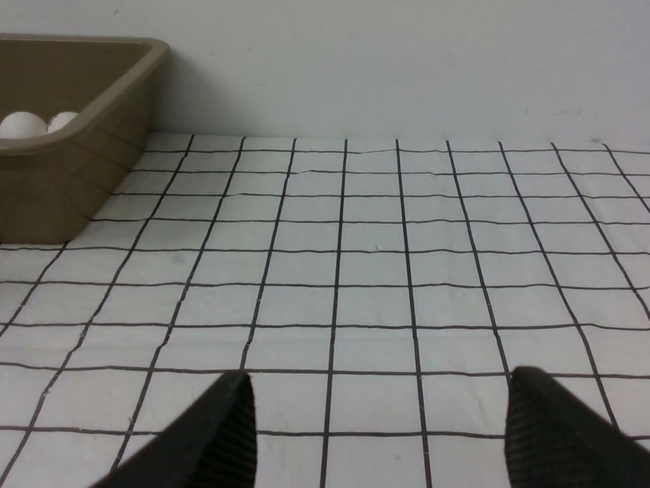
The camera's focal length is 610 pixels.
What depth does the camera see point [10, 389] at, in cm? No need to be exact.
34
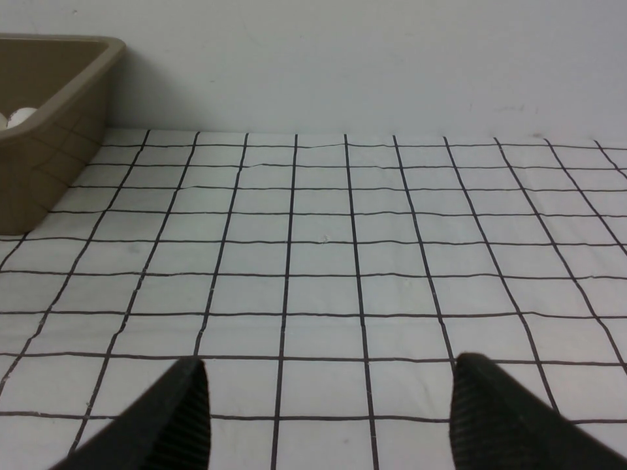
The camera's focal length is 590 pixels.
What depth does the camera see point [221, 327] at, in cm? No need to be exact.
36
